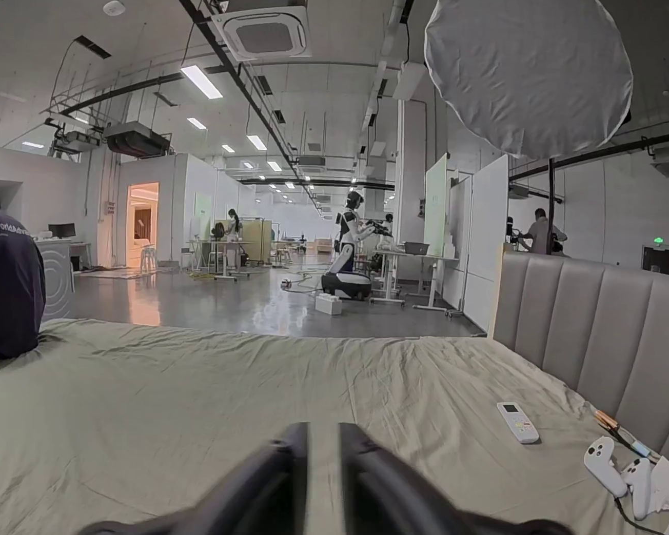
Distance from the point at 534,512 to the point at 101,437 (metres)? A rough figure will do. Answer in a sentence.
Going straight from the point at 101,437 to the point at 534,512 covers 0.7 m.
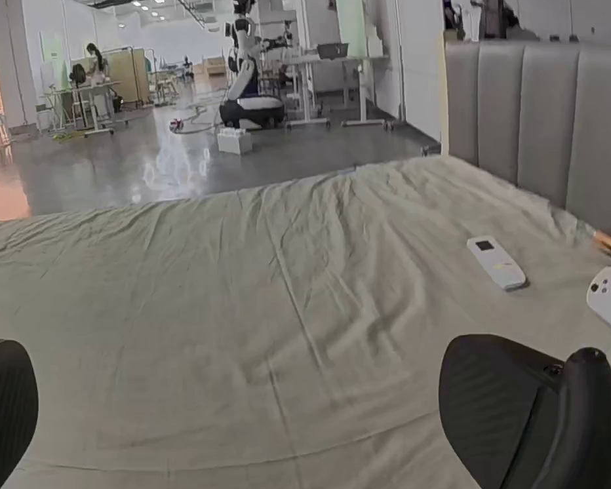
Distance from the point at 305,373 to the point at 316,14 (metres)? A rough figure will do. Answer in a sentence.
Going straight from the point at 316,14 to the point at 305,373 covers 5.8 m.
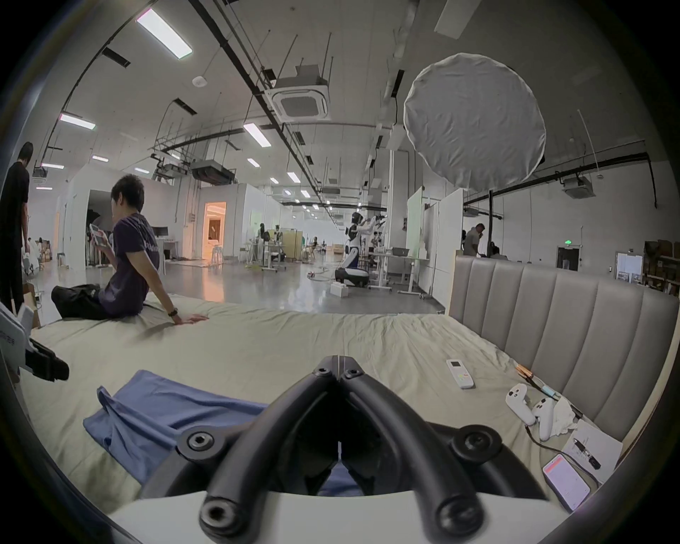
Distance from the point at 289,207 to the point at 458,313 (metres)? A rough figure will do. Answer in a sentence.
Going straight from the point at 458,313 to the point at 289,207 covers 7.0 m.
